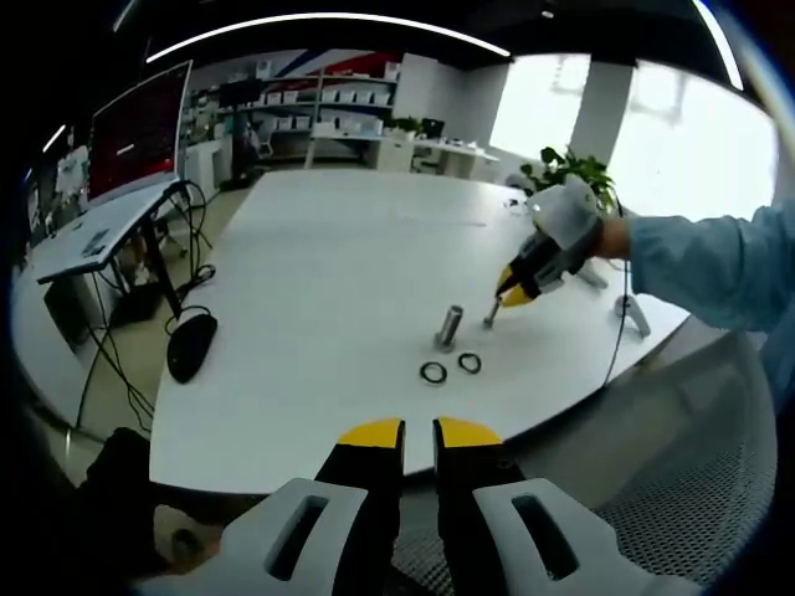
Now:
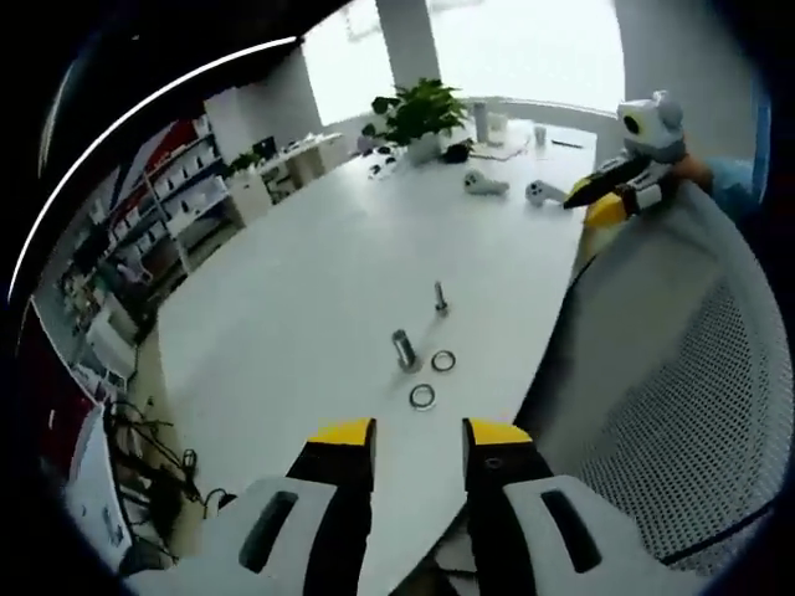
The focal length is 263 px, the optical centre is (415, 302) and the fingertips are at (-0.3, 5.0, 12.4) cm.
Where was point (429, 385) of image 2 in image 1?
[445, 369]
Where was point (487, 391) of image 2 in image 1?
[492, 407]
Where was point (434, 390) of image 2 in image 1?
[447, 376]
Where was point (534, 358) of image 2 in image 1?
[542, 414]
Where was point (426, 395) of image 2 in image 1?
[438, 374]
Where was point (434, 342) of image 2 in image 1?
[470, 341]
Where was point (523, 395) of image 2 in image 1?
[521, 430]
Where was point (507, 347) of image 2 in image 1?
[526, 390]
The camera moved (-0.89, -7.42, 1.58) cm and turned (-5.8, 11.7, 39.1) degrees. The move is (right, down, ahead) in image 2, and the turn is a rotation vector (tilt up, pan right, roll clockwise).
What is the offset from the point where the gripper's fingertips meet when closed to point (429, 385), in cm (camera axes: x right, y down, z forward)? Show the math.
Match in image 1: (445, 369)
Lens distortion: small
Without the rotation = (445, 369) rotated by (5.8, -11.7, -39.1) degrees = (421, 327)
Shift in y = 327 - 385 = -58 px
Pixels from centre = 327 - 302 = 25 px
Depth = (focal length · move down - pixels from centre · move ahead) / shift = (263 · (-7.42) - 25 · 1.58) / (-58) = (-1951.46 - 39.5) / (-58) = -1990.96 / (-58) = 34.3 cm
Right of the camera ≈ 1.9 cm
Down from the camera ≈ 11.2 cm
From the fingertips = (right, down, depth) - fingertips = (1.9, 11.2, 34.3) - (-0.3, 5.0, 12.4) = (2.2, 6.2, 21.9) cm
Between the fingers? no
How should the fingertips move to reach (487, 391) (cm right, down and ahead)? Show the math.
Match in image 1: (492, 407)
Lens distortion: small
Without the rotation = (492, 407) rotated by (5.8, -11.7, -39.1) degrees = (475, 325)
Shift in y = 325 - 391 = -66 px
Pixels from centre = 325 - 302 = 23 px
Depth = (focal length · move down - pixels from centre · move ahead) / shift = (263 · (-7.42) - 23 · 1.58) / (-66) = (-1951.46 - 36.34) / (-66) = -1987.8 / (-66) = 30.1 cm
Right of the camera ≈ 8.9 cm
Down from the camera ≈ 11.0 cm
From the fingertips = (right, down, depth) - fingertips = (8.9, 11.0, 30.1) - (-0.3, 5.0, 12.4) = (9.2, 6.0, 17.7) cm
Between the fingers? no
